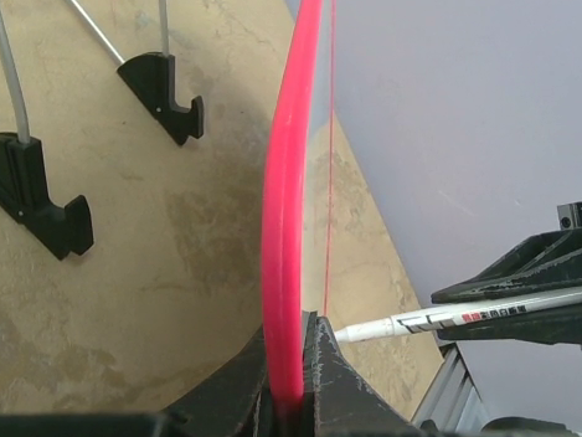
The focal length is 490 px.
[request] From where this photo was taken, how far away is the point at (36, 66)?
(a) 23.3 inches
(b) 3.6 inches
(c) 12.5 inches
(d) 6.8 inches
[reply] (c)
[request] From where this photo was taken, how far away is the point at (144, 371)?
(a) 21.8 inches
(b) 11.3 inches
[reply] (b)
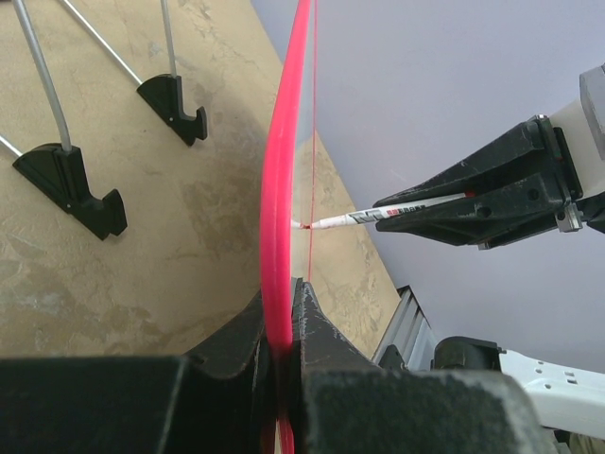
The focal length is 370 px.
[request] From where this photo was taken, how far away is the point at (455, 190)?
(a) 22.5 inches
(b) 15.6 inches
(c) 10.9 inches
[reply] (c)
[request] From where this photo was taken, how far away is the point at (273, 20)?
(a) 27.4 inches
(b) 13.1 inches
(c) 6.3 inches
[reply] (a)
